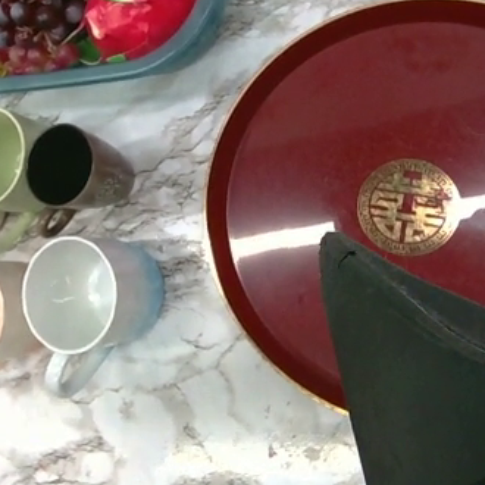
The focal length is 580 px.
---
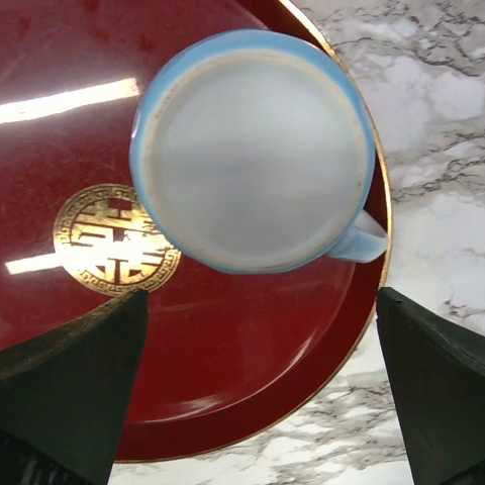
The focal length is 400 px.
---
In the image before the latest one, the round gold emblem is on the right.
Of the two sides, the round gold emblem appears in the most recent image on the left.
